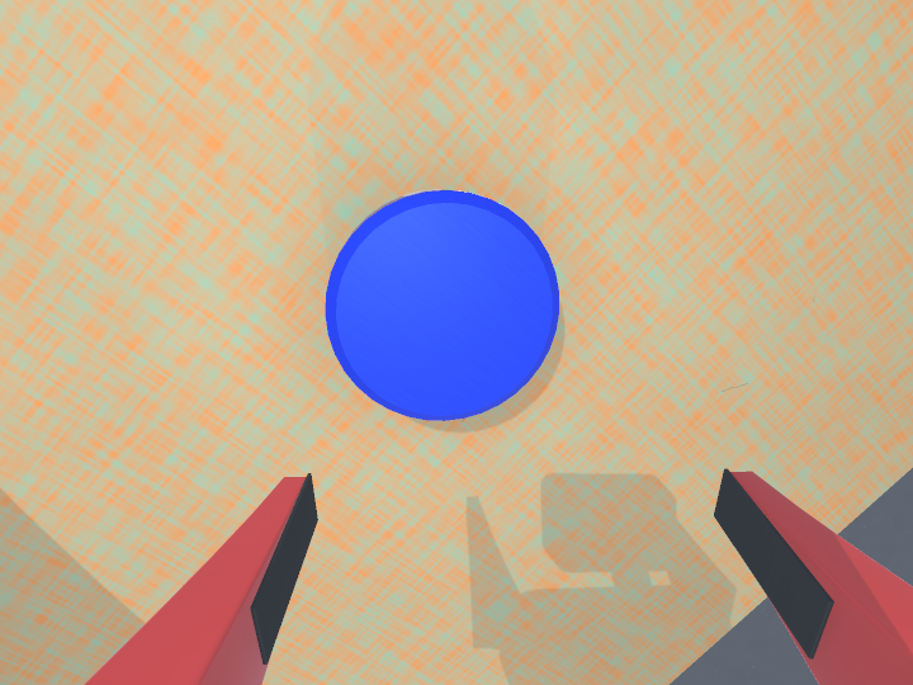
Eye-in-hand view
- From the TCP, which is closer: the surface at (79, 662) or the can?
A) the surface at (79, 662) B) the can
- B
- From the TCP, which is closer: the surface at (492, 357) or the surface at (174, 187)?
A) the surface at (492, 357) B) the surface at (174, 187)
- A
